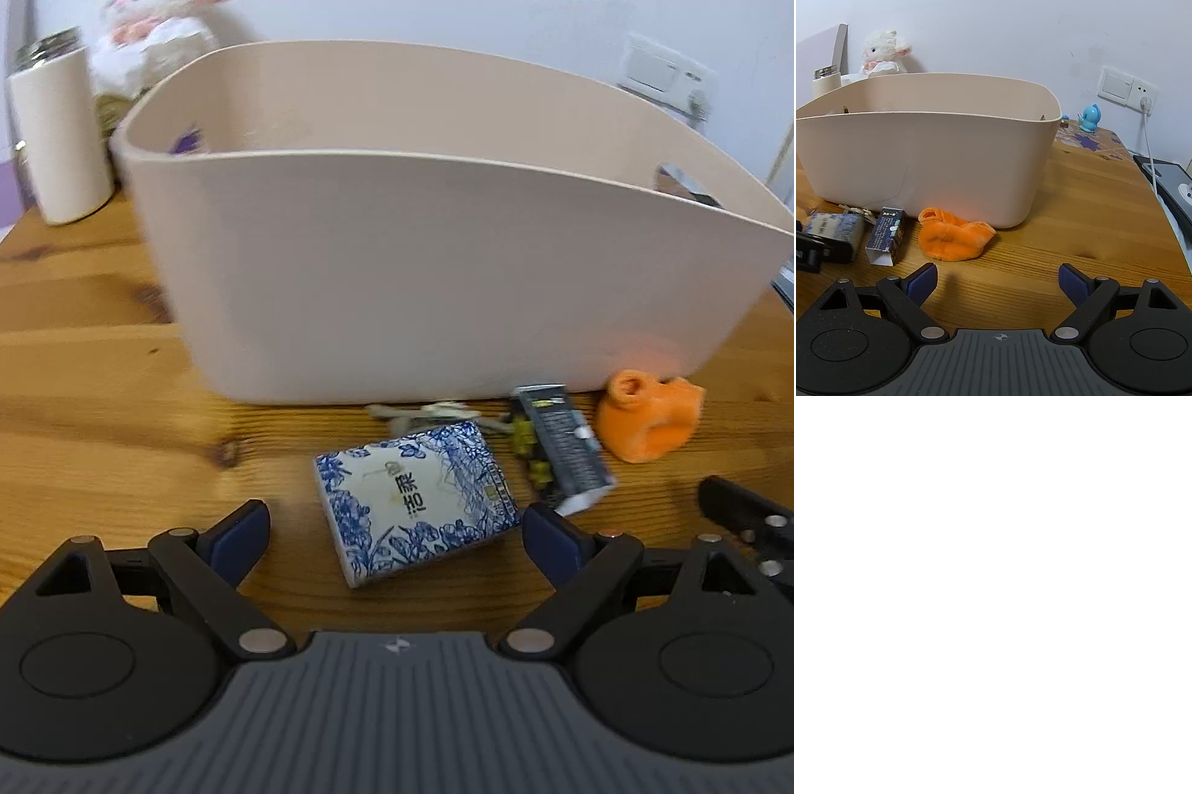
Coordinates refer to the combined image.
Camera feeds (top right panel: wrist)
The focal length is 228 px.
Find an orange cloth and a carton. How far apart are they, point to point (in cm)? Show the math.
Orange cloth: pixel (954, 236), depth: about 18.3 cm
Carton: pixel (886, 236), depth: about 17.5 cm
Offset in the image plane: about 5.9 cm
Depth offset = 18.3 - 17.5 = 0.8 cm
Straight-line distance = sqrt(offset in the image plane^2 + depth offset^2) = sqrt(5.9^2 + 0.8^2) = 6.0 cm
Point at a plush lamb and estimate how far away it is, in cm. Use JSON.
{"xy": [885, 53], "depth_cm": 40.2}
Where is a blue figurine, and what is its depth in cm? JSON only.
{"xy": [1090, 117], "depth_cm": 47.6}
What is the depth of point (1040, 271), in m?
0.20
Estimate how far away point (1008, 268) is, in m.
0.20
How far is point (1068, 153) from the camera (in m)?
0.39
